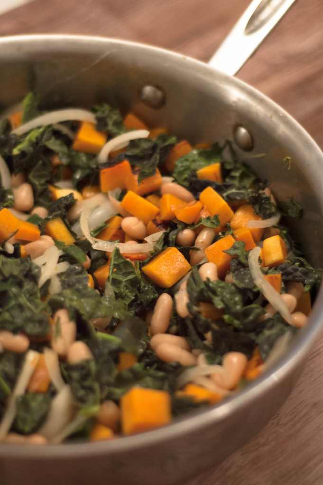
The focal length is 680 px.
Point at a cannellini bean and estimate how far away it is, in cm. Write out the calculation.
Pixel: (62, 332)
Endpoints: (61, 356), (63, 308)
Apparent span = √((63 − 61)² + (356 − 308)²) = 48 px
Actual span ≈ 1.8 cm
Depth = focal length × actual span ÷ apparent span = 680 × 1.8 ÷ 48 = 25.5 cm
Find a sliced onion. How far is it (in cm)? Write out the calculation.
Pixel: (57, 119)
Endpoints: (11, 132), (92, 112)
Apparent span = √((92 − 11)² + (132 − 112)²) = 83 px
Actual span ≈ 4.0 cm
Depth = focal length × actual span ÷ apparent span = 680 × 4.0 ÷ 83 = 32.8 cm
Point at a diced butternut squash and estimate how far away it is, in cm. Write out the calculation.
Pixel: (144, 409)
Endpoints: (121, 418), (170, 400)
Apparent span = √((170 − 121)² + (418 − 400)²) = 52 px
Actual span ≈ 1.7 cm
Depth = focal length × actual span ÷ apparent span = 680 × 1.7 ÷ 52 = 22.2 cm
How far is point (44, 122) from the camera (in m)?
0.326
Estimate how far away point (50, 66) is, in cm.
32.3
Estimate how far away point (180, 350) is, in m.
0.257
